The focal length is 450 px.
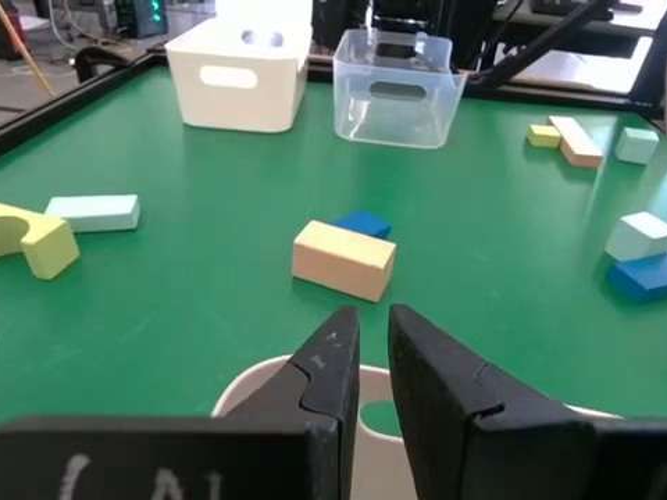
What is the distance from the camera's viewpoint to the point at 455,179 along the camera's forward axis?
1.449ft

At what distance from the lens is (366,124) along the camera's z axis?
48.7 centimetres

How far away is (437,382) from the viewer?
0.227ft

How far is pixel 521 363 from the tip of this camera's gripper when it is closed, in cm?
18.3

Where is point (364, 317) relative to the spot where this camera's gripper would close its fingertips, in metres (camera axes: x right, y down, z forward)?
(0.010, 0.021, 0.168)

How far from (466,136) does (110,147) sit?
39.1 cm

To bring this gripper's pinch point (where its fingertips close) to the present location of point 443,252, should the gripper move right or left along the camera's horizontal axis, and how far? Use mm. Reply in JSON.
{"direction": "right", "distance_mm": 74}

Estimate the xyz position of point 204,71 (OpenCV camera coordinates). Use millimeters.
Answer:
(-131, -182, 458)

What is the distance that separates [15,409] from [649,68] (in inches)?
31.14

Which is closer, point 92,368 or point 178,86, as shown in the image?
point 92,368

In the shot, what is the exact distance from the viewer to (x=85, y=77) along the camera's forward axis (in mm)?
629

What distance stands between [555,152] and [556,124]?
5.1cm

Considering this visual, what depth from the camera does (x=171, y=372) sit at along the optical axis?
234 mm

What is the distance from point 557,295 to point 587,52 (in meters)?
0.890

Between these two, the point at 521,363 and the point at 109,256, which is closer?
the point at 521,363

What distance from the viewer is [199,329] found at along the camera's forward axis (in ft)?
0.854

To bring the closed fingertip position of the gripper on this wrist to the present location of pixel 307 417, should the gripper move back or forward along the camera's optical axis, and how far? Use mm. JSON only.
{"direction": "back", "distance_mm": 51}

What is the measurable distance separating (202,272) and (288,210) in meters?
0.101

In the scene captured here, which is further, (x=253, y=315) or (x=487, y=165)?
(x=487, y=165)

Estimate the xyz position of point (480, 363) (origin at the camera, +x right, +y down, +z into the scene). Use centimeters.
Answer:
(2.4, 1.9, 7.5)

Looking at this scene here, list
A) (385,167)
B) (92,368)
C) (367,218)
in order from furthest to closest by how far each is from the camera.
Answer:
1. (385,167)
2. (367,218)
3. (92,368)

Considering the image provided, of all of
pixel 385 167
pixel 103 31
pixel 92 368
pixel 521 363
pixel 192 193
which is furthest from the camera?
pixel 103 31

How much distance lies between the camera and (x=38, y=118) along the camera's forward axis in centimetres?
46.0

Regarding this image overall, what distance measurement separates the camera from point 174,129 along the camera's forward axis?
1.621 ft

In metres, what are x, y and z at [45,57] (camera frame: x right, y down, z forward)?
(-2.215, -1.479, 3.419)

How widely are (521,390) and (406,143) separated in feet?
1.489

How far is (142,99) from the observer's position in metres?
0.564
